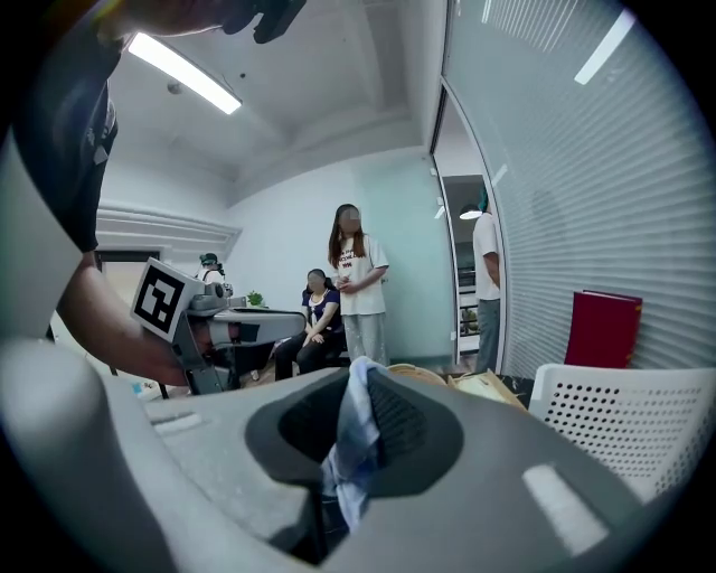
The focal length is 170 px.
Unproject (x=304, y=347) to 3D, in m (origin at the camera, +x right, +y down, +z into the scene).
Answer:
(-0.464, 0.524, 1.349)

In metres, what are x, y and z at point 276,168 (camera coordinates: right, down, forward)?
(-1.270, -1.805, 2.135)

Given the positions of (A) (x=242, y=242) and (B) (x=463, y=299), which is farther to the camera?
(A) (x=242, y=242)

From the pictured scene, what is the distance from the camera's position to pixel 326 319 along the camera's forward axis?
1.548 meters

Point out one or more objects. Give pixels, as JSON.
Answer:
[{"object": "ceiling strip light", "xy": [185, 73]}]

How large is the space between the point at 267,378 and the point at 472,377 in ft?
7.302

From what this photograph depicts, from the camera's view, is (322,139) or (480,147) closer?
(480,147)

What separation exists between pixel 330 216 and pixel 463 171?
5.626 ft

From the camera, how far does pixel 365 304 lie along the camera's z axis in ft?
4.283

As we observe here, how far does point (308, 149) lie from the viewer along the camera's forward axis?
2001 millimetres

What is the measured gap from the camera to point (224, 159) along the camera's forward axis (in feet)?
6.748

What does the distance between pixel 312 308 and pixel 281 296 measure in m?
0.813

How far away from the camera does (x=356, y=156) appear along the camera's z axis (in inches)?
71.68

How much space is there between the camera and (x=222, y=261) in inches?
96.28

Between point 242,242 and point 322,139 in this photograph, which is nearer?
point 322,139

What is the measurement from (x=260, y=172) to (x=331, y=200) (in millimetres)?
1561

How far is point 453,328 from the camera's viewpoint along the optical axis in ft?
5.510

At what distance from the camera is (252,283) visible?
234.1cm
